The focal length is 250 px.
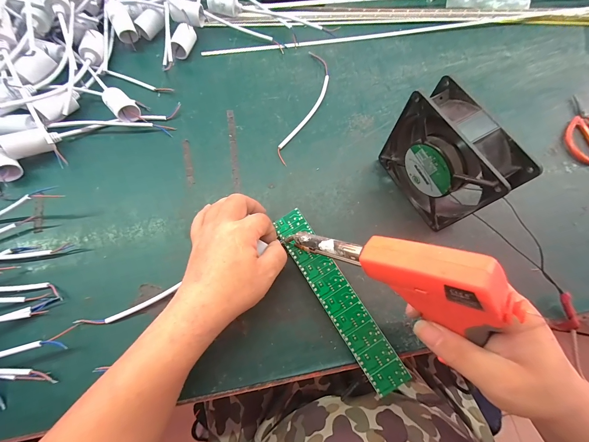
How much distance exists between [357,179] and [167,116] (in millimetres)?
276

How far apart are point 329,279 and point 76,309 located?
27.0cm

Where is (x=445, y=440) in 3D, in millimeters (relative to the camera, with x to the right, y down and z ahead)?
(146, 213, 248)

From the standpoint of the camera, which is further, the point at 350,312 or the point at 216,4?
the point at 216,4

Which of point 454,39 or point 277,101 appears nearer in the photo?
point 277,101

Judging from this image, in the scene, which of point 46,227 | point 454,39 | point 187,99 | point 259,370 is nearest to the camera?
point 259,370

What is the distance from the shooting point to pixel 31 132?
311 millimetres

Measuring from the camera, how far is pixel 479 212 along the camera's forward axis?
0.31m

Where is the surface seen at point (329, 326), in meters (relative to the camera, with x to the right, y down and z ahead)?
(0.037, 0.113, 0.274)

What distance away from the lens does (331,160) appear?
0.34 metres

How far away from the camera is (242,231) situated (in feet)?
0.74

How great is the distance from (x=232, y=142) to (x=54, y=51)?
0.28m

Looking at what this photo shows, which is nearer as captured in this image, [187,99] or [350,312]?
[350,312]

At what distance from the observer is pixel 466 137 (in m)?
0.21

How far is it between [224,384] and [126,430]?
3.37 inches

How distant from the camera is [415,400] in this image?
1.012ft

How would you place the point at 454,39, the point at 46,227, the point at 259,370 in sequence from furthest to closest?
the point at 454,39, the point at 46,227, the point at 259,370

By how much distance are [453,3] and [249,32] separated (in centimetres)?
36.5

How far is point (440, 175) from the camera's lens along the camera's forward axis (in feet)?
0.84

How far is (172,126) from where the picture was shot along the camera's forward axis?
1.151 feet

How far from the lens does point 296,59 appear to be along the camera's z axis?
40.2 centimetres

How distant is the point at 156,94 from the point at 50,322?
0.31 meters

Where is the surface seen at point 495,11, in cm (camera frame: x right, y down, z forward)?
(35.3, -36.8, 44.7)
